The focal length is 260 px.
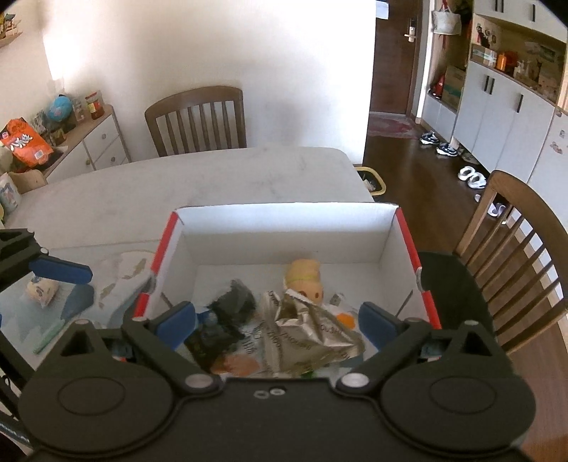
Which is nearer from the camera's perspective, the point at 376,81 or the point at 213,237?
the point at 213,237

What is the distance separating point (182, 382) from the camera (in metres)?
0.054

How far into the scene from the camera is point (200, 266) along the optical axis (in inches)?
15.26

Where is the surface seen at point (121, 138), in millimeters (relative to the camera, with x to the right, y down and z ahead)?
(-848, -568, 1169)

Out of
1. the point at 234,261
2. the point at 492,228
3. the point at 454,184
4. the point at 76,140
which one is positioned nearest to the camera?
the point at 234,261

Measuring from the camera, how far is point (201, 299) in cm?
35.0

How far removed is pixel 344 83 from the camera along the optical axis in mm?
1054

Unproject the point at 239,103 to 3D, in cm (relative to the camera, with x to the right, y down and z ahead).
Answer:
(-17.2, -62.1, 105.6)

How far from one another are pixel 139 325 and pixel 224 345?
20.3 centimetres

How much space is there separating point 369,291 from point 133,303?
0.346m

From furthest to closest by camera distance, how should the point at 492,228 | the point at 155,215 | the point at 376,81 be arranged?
the point at 376,81, the point at 492,228, the point at 155,215

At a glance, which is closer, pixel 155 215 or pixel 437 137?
pixel 155 215

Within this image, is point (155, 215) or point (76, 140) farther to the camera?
point (76, 140)

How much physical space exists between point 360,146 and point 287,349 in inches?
51.84

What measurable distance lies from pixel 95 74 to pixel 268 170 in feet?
3.863

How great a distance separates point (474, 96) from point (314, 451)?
251.1 centimetres

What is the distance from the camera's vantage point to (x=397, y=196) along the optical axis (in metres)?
1.688

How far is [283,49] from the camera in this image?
0.934 meters

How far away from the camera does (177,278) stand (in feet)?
1.022

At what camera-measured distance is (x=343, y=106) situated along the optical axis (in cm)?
114.4

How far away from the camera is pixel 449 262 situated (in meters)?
0.753

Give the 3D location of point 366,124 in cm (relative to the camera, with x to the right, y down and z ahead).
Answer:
(45.2, -61.0, 121.4)

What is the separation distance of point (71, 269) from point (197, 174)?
0.435 metres
